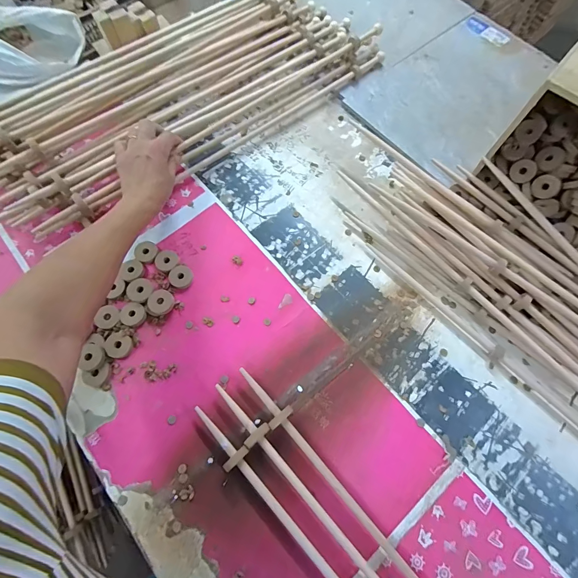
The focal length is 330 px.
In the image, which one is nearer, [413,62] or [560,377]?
[560,377]

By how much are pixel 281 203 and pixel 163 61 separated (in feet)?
1.190

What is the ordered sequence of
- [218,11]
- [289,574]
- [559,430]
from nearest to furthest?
[289,574], [559,430], [218,11]

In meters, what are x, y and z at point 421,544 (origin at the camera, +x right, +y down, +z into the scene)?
(0.156, 0.301, 0.393)

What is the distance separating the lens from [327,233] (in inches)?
21.46

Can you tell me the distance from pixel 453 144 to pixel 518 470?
0.517 m

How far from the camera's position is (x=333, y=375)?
462 mm

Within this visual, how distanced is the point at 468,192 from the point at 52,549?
64.5cm

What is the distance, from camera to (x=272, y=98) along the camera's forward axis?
629 millimetres

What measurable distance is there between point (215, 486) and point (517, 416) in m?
0.404

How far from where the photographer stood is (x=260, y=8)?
0.646 meters

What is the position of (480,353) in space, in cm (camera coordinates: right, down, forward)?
(27.4, 9.2, 47.7)

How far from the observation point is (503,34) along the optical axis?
0.692m

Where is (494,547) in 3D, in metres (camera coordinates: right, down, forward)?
(0.242, 0.304, 0.392)

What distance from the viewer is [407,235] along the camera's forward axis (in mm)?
535

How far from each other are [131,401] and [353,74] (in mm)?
679

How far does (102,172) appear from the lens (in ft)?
1.781

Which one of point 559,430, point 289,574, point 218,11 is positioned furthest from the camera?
point 218,11

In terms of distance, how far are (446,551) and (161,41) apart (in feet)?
3.006

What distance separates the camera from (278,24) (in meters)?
0.652

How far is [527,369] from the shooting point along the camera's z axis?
46.9 cm

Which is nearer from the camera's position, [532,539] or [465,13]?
[532,539]

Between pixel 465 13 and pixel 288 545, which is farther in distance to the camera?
pixel 465 13
